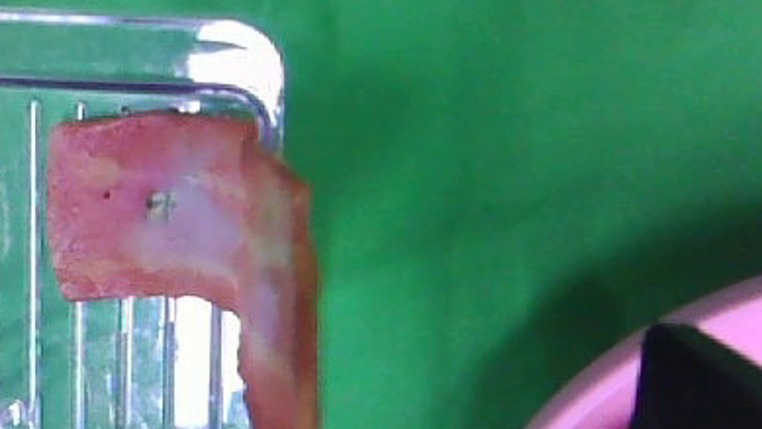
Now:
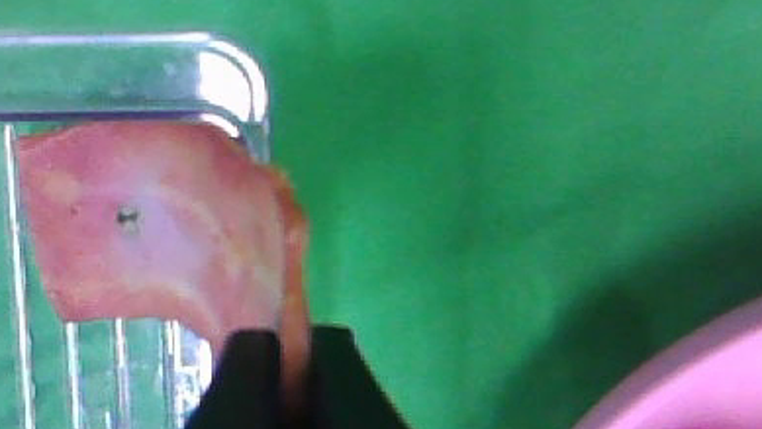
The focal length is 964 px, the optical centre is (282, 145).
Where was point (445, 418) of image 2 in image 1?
[427, 393]
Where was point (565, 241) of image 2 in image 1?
[540, 234]
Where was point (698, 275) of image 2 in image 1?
[659, 271]
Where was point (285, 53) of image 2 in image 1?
[298, 52]
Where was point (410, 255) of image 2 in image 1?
[398, 241]
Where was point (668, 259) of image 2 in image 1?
[633, 255]
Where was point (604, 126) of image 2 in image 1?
[580, 130]
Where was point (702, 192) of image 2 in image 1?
[665, 195]
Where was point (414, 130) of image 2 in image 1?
[407, 125]
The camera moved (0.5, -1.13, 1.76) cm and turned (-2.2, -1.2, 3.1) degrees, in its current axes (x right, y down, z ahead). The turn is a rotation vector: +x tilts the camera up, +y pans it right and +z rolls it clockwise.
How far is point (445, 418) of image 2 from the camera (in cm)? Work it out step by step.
Match in image 1: (427, 393)
Lens distortion: small
Without the rotation = (427, 393) rotated by (2.2, 1.2, -3.1) degrees = (458, 346)
Shift in y = 346 - 418 = -72 px
Pixels from centre = 346 - 145 = 201 px
Depth = (focal length × move down - pixels from centre × move ahead) / shift = (964 × (-1.13) - 201 × 1.76) / (-72) = (-1089.32 - 353.76) / (-72) = -1443.08 / (-72) = 20.0 cm
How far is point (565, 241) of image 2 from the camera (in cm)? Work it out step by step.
Match in image 1: (540, 234)
Lens distortion: small
Without the rotation = (540, 234) rotated by (2.2, 1.2, -3.1) degrees = (565, 183)
Shift in y = 183 - 241 = -58 px
Pixels from centre = 183 - 145 = 38 px
Depth = (focal length × move down - pixels from centre × move ahead) / shift = (964 × (-1.13) - 38 × 1.76) / (-58) = (-1089.32 - 66.88) / (-58) = -1156.2 / (-58) = 19.9 cm
